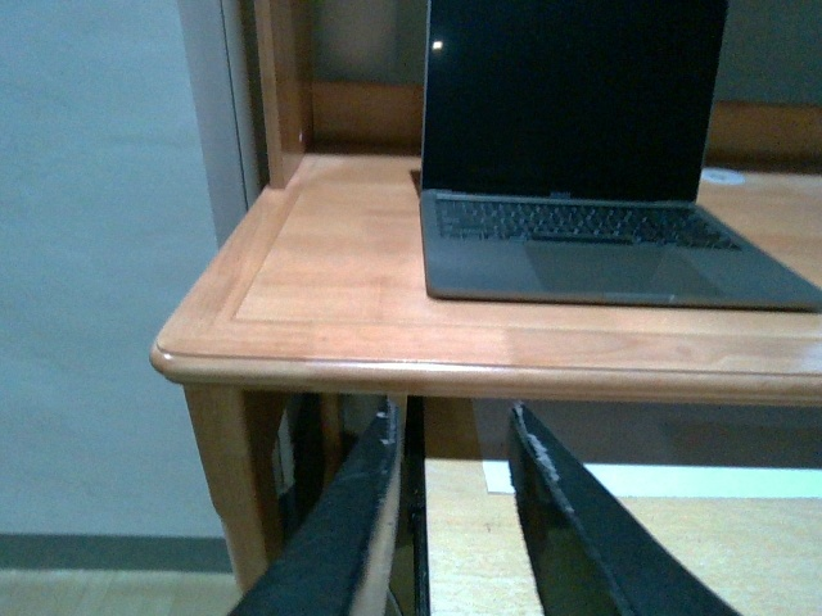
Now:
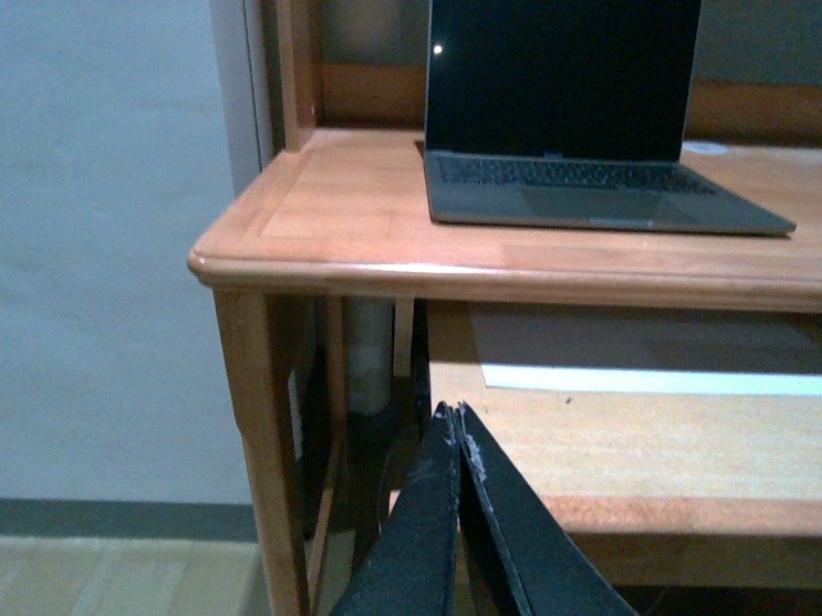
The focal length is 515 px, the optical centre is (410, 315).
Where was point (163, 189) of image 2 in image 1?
[138, 227]
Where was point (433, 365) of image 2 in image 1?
[429, 463]
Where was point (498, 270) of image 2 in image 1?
[503, 368]
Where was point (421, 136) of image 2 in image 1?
[418, 166]
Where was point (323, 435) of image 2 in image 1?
[315, 459]
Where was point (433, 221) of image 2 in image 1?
[429, 295]
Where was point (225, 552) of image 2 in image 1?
[214, 584]
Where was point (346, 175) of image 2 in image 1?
[335, 222]
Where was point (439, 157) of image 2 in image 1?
[437, 199]
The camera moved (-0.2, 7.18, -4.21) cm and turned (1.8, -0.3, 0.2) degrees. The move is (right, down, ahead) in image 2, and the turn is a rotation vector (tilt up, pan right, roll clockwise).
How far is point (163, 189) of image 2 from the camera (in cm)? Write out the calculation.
In image 1: (138, 227)
Lens distortion: small
With the camera's turn undone = (138, 227) rotated by (-1.8, 0.3, -0.2) degrees = (142, 245)
Shift in y = 245 - 189 = 56 px
Pixels from centre = 245 - 315 = -70 px
Depth = (focal length · move down - pixels from centre · move ahead) / shift = (515 · 7.18 - (-70) · (-4.21)) / 56 = (3697.7 - 294.7) / 56 = 3403 / 56 = 60.8 cm
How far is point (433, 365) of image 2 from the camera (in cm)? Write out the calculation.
In image 1: (429, 463)
Lens distortion: small
With the camera's turn undone = (429, 463) rotated by (-1.8, 0.3, -0.2) degrees = (432, 481)
Shift in y = 481 - 365 = 116 px
Pixels from centre = 481 - 315 = 166 px
Depth = (focal length · move down - pixels from centre · move ahead) / shift = (515 · 7.18 - 166 · (-4.21)) / 116 = (3697.7 - (-698.86)) / 116 = 4396.56 / 116 = 37.9 cm
